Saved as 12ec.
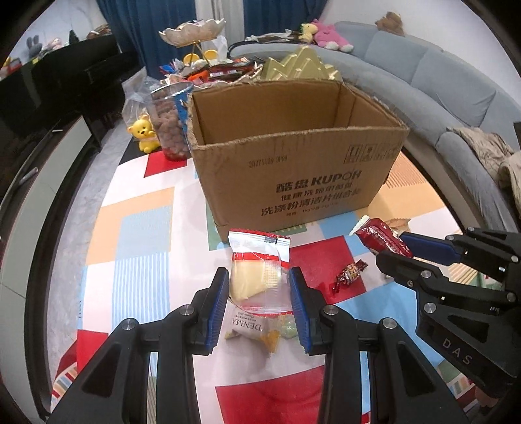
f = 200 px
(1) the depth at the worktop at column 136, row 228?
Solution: 28.3 cm
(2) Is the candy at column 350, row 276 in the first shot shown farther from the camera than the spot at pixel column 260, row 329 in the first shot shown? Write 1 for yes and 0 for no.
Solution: 1
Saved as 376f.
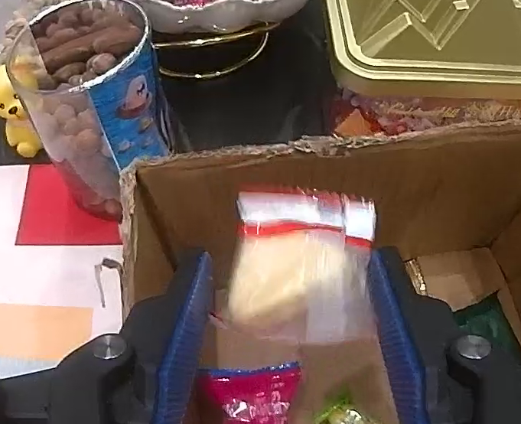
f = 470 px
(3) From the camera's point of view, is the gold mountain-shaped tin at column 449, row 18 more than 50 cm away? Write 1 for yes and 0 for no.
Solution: 0
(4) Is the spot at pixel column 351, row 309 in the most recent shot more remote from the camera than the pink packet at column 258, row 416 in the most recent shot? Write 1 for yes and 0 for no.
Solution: 0
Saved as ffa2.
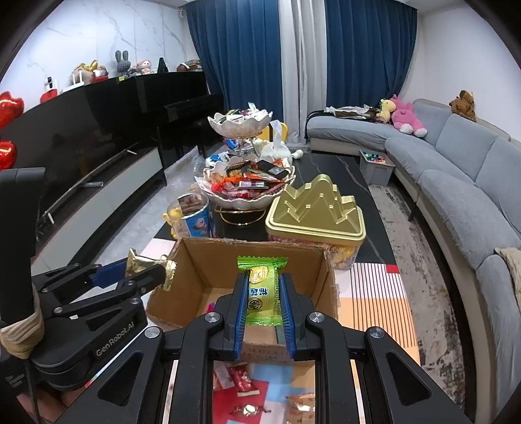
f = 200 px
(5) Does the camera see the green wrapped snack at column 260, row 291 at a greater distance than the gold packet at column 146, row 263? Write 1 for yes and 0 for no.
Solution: 0
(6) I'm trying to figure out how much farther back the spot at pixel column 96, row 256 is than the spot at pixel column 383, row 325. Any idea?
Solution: 72.3 cm
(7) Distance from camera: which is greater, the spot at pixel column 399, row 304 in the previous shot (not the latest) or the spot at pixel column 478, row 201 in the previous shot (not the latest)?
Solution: the spot at pixel column 478, row 201 in the previous shot (not the latest)
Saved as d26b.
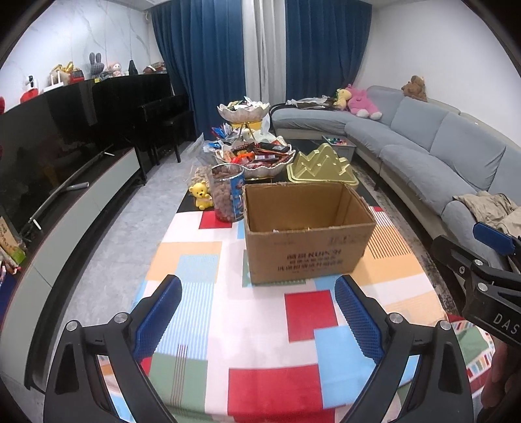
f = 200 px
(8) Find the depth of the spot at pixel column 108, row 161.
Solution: 125.0 cm
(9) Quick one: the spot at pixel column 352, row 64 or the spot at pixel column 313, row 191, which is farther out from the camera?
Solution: the spot at pixel column 352, row 64
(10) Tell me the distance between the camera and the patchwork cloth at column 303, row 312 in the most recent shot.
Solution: 35.0 cm
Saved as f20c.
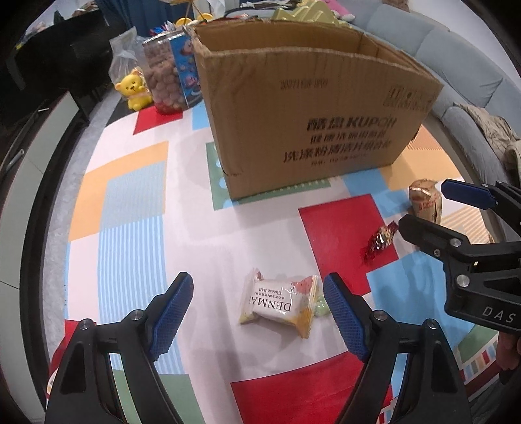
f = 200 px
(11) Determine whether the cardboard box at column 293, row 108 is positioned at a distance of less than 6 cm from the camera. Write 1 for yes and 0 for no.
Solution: 0
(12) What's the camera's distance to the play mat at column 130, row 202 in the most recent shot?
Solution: 21.7 cm
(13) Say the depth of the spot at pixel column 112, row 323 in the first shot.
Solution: 19.6 cm
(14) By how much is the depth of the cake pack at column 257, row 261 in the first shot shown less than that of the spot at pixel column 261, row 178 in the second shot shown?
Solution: 8.9 cm
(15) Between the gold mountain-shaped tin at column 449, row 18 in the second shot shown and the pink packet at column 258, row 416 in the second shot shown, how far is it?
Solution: 27.6 cm
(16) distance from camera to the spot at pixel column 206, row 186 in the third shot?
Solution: 53.8 cm
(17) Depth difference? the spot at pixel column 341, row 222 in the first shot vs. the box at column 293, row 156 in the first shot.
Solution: 11.2 cm
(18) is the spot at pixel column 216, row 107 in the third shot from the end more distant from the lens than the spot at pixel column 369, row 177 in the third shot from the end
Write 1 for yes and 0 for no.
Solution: 1
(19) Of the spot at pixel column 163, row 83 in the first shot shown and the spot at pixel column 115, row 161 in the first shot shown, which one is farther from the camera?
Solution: the spot at pixel column 115, row 161 in the first shot shown
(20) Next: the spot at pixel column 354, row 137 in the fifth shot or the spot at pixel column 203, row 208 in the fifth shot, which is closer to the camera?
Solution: the spot at pixel column 354, row 137 in the fifth shot
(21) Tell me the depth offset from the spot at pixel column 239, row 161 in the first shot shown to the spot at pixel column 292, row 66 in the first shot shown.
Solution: 15.7 cm
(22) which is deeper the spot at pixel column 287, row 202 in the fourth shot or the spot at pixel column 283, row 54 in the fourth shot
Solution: the spot at pixel column 283, row 54 in the fourth shot
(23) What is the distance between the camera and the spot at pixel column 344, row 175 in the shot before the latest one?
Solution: 51.7 cm
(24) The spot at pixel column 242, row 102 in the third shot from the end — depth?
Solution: 221.9 cm
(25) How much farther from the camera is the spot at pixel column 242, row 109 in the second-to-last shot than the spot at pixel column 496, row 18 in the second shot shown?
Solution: 31.6 cm
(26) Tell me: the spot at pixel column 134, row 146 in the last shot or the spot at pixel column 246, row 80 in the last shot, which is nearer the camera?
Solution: the spot at pixel column 246, row 80 in the last shot
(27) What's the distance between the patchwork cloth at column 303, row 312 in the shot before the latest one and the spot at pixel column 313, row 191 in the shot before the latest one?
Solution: 26.0 cm
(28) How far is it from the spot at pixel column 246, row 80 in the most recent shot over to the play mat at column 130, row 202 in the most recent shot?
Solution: 20.7 cm
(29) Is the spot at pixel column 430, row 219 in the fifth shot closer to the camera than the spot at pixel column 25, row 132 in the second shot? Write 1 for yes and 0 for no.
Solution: 1
